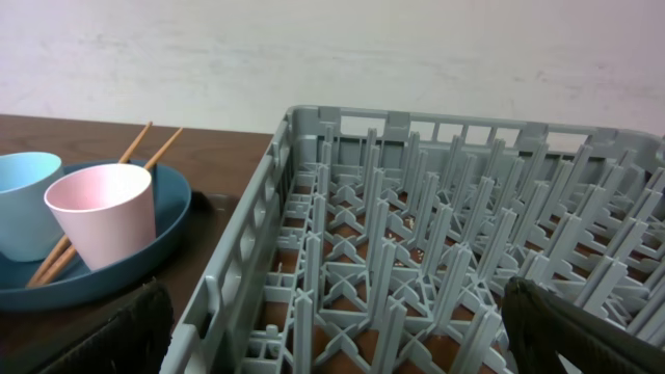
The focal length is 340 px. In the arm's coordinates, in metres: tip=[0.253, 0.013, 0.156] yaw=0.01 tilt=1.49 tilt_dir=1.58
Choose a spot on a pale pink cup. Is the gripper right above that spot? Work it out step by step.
Pale pink cup: at (98, 198)
Going straight down, the gripper lands: below the picture
Offset right in the picture ≈ -0.208 m
Offset up in the picture ≈ 0.191 m
Picture right, in the arm's axes = (cos(yaw), sin(yaw)) = (cos(0.01), sin(0.01)) = (1.000, 0.010)
Picture up, in the arm's axes = (-sin(yaw), cos(yaw)) = (-0.010, 1.000)
Move = offset right × picture right + offset up × picture up = -0.208 × (1.000, 0.010) + 0.191 × (-0.010, 1.000) = (-0.210, 0.189) m
Target = tip + move = (0.253, 0.013) + (-0.210, 0.189) = (0.043, 0.202) m
Distance to move = √((-0.210)² + 0.189²) = 0.283 m
Lined up (within 0.02 m)? 0.283 ≥ 0.02, so no
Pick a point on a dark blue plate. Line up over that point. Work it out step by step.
Dark blue plate: at (79, 286)
Going straight down, the gripper lands: below the picture
Offset right in the picture ≈ -0.184 m
Offset up in the picture ≈ 0.114 m
Picture right, in the arm's axes = (cos(yaw), sin(yaw)) = (cos(0.01), sin(0.01)) = (1.000, 0.010)
Picture up, in the arm's axes = (-sin(yaw), cos(yaw)) = (-0.010, 1.000)
Move = offset right × picture right + offset up × picture up = -0.184 × (1.000, 0.010) + 0.114 × (-0.010, 1.000) = (-0.185, 0.112) m
Target = tip + move = (0.253, 0.013) + (-0.185, 0.112) = (0.068, 0.125) m
Distance to move = √((-0.185)² + 0.112²) = 0.216 m
Lined up to begin with (within 0.02 m)? 0.216 ≥ 0.02, so no
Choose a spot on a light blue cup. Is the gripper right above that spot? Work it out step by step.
Light blue cup: at (31, 169)
Going straight down, the gripper lands: below the picture
Offset right in the picture ≈ -0.279 m
Offset up in the picture ≈ 0.213 m
Picture right, in the arm's axes = (cos(yaw), sin(yaw)) = (cos(0.01), sin(0.01)) = (1.000, 0.010)
Picture up, in the arm's axes = (-sin(yaw), cos(yaw)) = (-0.010, 1.000)
Move = offset right × picture right + offset up × picture up = -0.279 × (1.000, 0.010) + 0.213 × (-0.010, 1.000) = (-0.281, 0.210) m
Target = tip + move = (0.253, 0.013) + (-0.281, 0.210) = (-0.028, 0.223) m
Distance to move = √((-0.281)² + 0.210²) = 0.351 m
Lined up (within 0.02 m)? 0.351 ≥ 0.02, so no
